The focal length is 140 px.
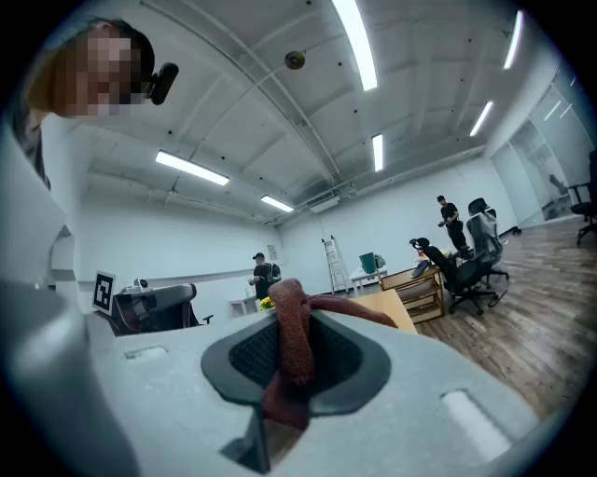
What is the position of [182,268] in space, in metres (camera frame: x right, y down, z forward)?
(-2.302, 0.577, 2.245)

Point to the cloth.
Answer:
(294, 335)

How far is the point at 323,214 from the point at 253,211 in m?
2.266

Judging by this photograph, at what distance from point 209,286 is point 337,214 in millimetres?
4062

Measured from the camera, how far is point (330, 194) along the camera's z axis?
13.007ft

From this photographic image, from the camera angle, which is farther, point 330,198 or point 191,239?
point 330,198

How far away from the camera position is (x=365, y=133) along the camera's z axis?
2.667m

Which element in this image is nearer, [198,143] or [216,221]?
[198,143]

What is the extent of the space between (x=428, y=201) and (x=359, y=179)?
2135 mm

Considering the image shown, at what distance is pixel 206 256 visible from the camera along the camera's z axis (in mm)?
2784

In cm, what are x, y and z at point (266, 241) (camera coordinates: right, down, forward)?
(-114.4, 8.4, 465.3)

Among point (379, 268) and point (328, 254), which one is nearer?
point (379, 268)

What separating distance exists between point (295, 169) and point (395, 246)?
3406mm

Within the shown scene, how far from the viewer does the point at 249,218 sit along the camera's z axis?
4.191 meters

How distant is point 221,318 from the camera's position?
2.615 metres

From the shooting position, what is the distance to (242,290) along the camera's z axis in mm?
3356

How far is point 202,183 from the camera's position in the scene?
248.1cm

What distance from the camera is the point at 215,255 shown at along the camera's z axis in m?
2.990
